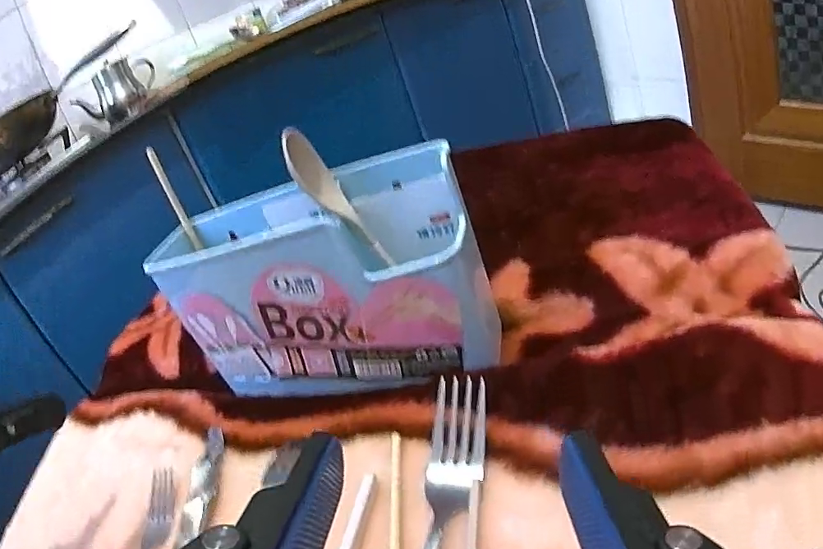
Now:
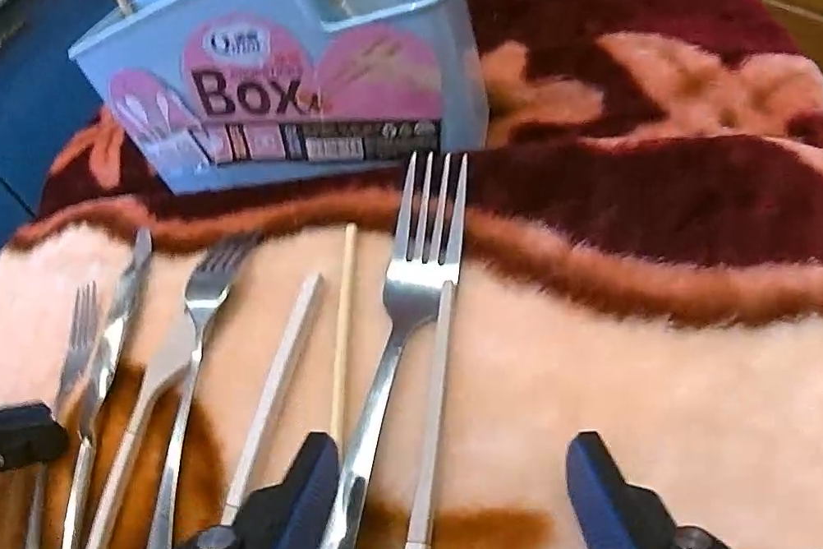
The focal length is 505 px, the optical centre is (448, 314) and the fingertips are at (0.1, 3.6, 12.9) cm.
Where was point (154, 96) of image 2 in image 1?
[223, 317]
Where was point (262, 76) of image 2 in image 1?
[317, 312]
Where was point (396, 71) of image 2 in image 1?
[424, 311]
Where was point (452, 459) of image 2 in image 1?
out of view
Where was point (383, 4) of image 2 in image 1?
[411, 253]
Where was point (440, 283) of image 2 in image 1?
[470, 482]
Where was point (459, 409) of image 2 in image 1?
out of view
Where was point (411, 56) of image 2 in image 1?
[436, 298]
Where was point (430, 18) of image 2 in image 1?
[449, 267]
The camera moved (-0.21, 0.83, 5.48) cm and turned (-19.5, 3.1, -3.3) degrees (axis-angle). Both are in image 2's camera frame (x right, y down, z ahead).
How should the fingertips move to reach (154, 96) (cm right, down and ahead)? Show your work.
In image 1: (223, 317)
Lens distortion: too large to triangulate
Depth ~ 19.3 cm
Right of the camera ~ -13.9 cm
Down from the camera ~ -10.3 cm
Offset = (right, down, depth) - fingertips = (-13.9, -10.3, 19.3) - (0.1, 3.6, 12.9) = (-14.0, -13.9, 6.4) cm
Would closing now pinch that exact spot? no
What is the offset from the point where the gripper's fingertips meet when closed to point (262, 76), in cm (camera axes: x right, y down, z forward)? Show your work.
In image 1: (317, 312)
Lens distortion: too large to triangulate
Depth ~ 18.1 cm
Right of the camera ~ -7.6 cm
Down from the camera ~ -9.8 cm
Offset = (right, down, depth) - fingertips = (-7.6, -9.8, 18.1) - (0.1, 3.6, 12.9) = (-7.7, -13.4, 5.2) cm
Would closing now pinch that exact spot? no
